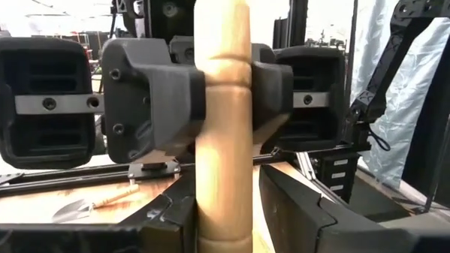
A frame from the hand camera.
Estimate depth: the wooden handle located at (x=221, y=15). Tell me briefly.
Around 7.4 cm.
What planar move lines the claw up with the wooden handle located at (x=221, y=15), no forward motion? Tell me briefly.
Slide 0.7 cm to the left and 6.5 cm up.
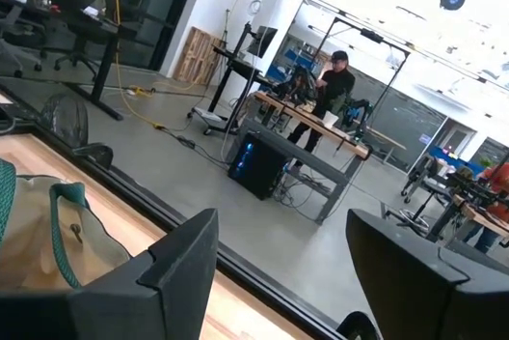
Estimate depth: the bag located at (x=28, y=240). Tell me briefly.
Around 28.5 cm.
What planar move lines the claw up with the bag located at (x=28, y=240), no forward motion? Tell me briefly.
Slide 22.3 cm to the left and 10.8 cm down.
